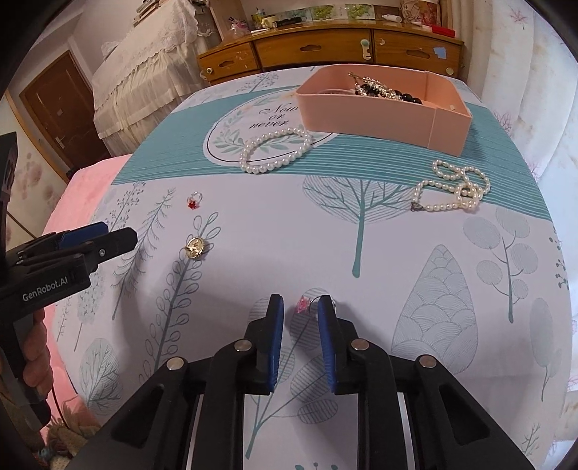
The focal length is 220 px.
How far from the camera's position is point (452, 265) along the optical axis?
12.1cm

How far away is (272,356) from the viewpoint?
0.072 metres

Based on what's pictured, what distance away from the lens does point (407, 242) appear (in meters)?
0.138

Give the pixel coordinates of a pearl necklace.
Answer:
[452,190]

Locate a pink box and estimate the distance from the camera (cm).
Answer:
(383, 115), 17.7 cm

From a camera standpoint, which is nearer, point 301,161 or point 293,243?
point 293,243

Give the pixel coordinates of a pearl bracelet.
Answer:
(276,151)

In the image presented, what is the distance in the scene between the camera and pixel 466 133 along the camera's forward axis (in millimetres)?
142

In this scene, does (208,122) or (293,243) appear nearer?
(293,243)

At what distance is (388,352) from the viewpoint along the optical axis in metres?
0.105

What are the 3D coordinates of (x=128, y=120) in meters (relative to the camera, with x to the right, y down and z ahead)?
(-1.192, -0.867, 1.181)

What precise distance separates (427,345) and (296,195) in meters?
0.147

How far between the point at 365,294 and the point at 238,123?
0.908ft

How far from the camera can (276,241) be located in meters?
0.163

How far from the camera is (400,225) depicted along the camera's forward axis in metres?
0.146

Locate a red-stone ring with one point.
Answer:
(193,201)

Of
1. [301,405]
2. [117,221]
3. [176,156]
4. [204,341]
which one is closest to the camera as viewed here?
[301,405]

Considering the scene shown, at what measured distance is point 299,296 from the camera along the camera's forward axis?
137 mm

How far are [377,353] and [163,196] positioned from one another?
26.4 cm

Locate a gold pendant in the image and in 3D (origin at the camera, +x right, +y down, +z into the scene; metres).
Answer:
(195, 248), at (-0.079, 0.011, 0.176)

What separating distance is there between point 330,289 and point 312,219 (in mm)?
56

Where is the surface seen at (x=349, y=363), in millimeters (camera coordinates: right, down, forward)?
(21, 45, 67)

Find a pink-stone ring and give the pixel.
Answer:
(307, 302)
